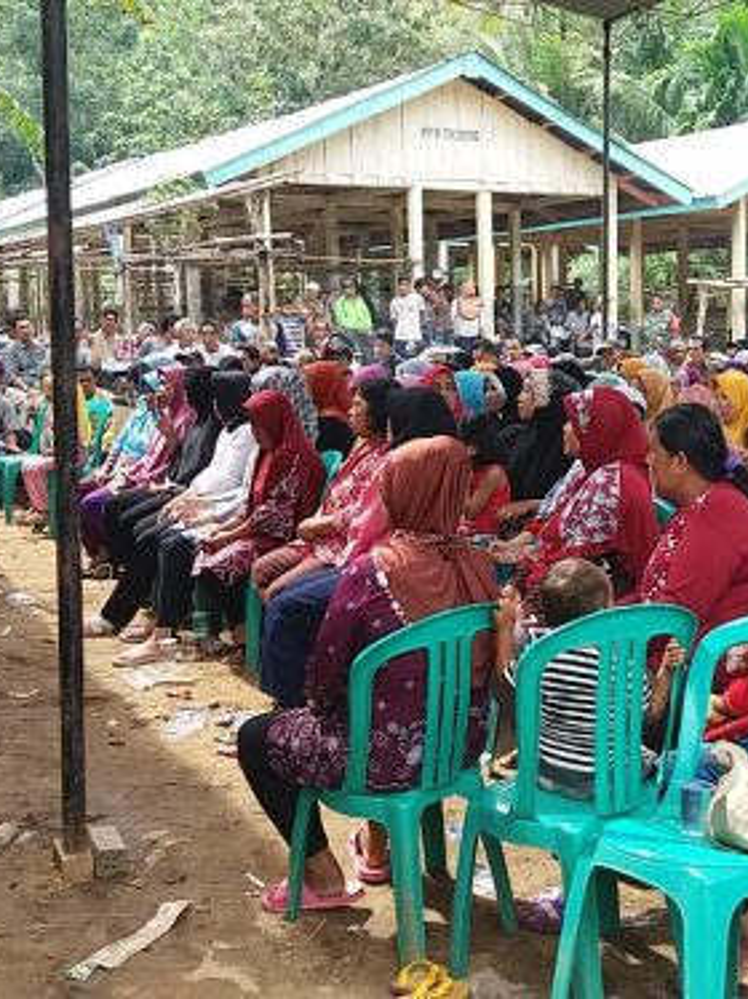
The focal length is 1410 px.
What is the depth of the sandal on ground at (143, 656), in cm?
627.1
